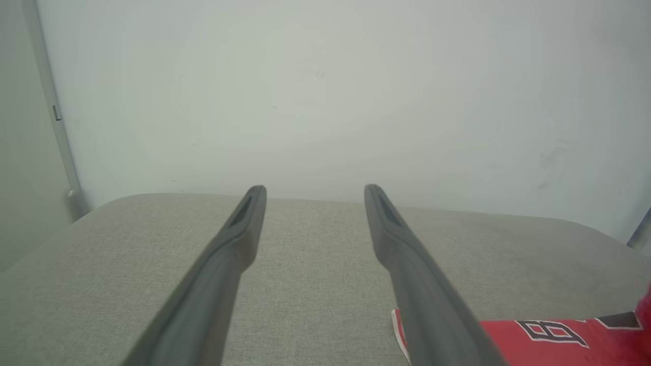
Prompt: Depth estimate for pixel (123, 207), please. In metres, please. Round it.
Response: About 0.44m.

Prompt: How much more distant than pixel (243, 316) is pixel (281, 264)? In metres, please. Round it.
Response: Roughly 0.07m farther from the camera.

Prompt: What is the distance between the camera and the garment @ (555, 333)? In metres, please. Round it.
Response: Roughly 0.26m.

